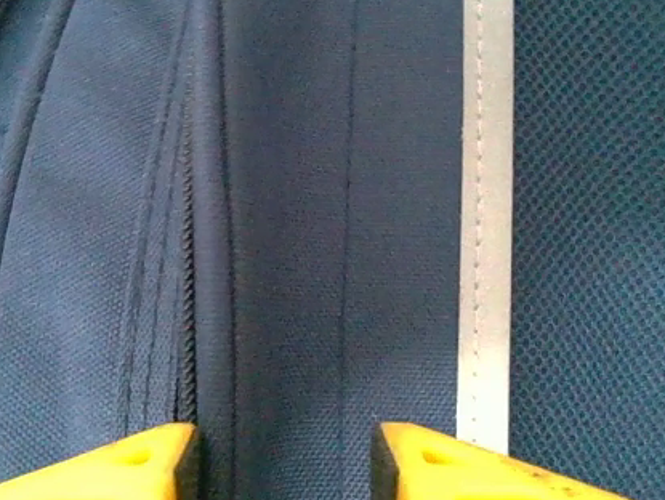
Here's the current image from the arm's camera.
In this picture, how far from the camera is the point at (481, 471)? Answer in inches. About 3.0 inches
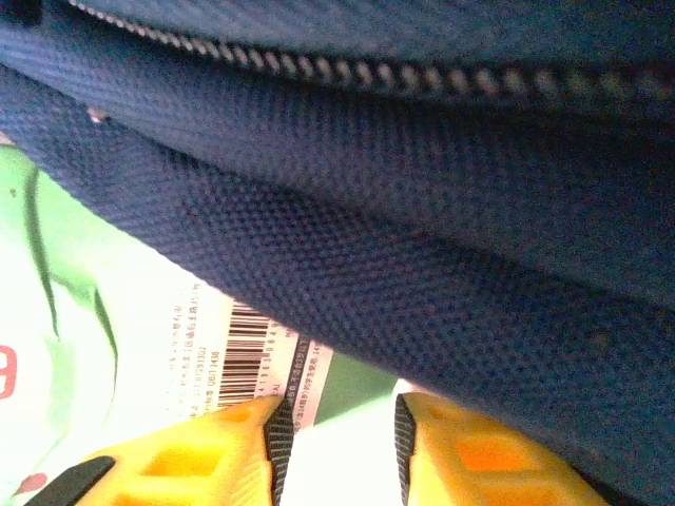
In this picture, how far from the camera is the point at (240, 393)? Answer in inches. About 3.5 inches
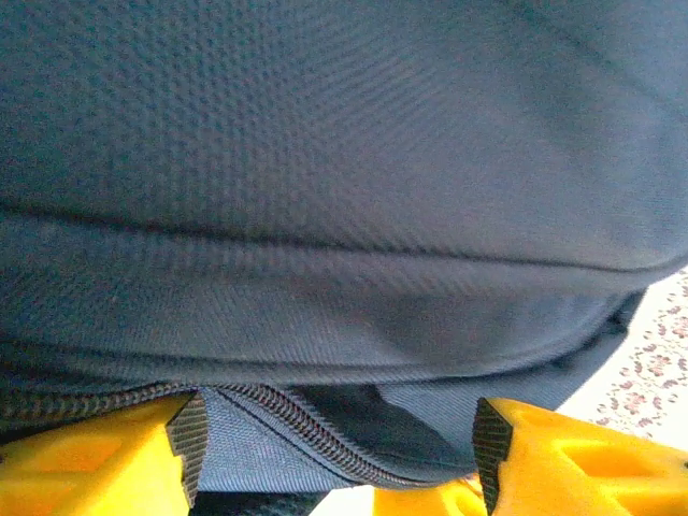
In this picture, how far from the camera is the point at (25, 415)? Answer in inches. About 2.5 inches
